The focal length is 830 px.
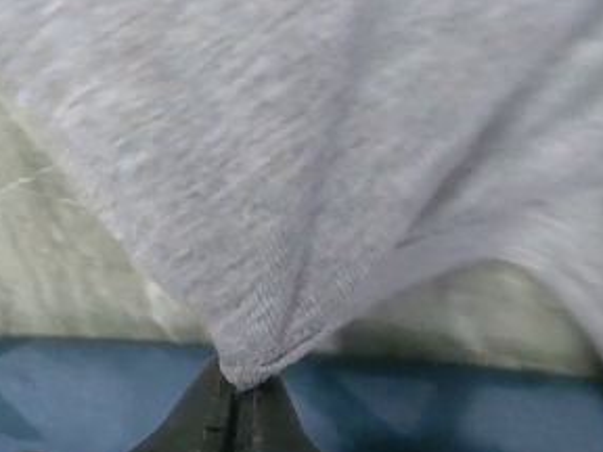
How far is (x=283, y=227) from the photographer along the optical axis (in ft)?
0.539

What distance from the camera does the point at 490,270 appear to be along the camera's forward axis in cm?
18.7

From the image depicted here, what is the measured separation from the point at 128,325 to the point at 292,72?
8.1 cm

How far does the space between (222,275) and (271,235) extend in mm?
13

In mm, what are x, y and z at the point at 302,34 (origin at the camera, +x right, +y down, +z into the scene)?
(0, -36, 158)

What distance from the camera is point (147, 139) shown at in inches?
6.67

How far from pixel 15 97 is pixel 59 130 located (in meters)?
0.014

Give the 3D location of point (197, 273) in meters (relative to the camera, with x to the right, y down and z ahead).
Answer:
(-0.021, 0.010, 0.169)

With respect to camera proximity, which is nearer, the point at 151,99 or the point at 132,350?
the point at 151,99

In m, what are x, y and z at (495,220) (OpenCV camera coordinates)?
(0.040, -0.001, 0.173)

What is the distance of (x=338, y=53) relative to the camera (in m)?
0.159

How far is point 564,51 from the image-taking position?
6.24 inches

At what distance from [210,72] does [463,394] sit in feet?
0.302

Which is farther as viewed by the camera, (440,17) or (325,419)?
(325,419)

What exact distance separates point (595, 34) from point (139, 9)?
0.285ft

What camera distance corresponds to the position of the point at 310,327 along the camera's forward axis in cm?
16.3

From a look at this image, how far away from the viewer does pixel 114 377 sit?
197 millimetres

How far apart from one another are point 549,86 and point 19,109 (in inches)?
4.38

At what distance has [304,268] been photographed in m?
0.164

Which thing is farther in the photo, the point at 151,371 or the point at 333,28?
the point at 151,371

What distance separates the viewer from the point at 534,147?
6.52 inches
